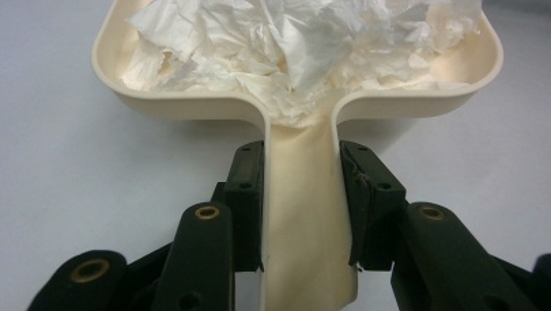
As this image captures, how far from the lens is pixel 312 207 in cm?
8.9

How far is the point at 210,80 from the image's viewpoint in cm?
10.8

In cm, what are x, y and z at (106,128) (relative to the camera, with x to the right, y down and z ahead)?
(-10.3, -1.7, 17.8)

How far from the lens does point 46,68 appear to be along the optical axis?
210 mm

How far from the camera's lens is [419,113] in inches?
4.33

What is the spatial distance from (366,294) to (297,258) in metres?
0.07

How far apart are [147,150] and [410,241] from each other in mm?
150

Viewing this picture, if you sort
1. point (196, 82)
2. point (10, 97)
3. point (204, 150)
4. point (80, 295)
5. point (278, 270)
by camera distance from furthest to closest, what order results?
1. point (10, 97)
2. point (204, 150)
3. point (196, 82)
4. point (278, 270)
5. point (80, 295)

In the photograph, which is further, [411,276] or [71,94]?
[71,94]

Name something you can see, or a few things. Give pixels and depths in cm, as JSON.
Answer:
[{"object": "paper", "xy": [291, 33], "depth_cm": 11.5}]

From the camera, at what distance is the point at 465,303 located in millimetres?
46

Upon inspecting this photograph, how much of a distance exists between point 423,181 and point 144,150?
156 millimetres

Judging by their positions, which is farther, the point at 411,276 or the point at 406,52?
the point at 406,52

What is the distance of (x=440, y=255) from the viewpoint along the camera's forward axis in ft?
0.18

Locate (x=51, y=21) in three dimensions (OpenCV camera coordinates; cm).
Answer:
(-18.6, -11.2, 24.0)

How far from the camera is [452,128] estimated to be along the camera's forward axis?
0.579 feet

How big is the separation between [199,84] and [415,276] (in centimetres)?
8.9

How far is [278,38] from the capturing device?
114 mm
